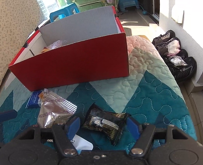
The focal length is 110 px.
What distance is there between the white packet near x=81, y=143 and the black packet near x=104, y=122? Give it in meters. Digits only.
0.052
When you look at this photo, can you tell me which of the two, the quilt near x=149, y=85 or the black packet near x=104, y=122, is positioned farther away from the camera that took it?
quilt
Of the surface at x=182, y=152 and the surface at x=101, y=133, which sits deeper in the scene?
surface at x=101, y=133
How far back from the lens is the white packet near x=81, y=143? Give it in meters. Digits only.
0.160
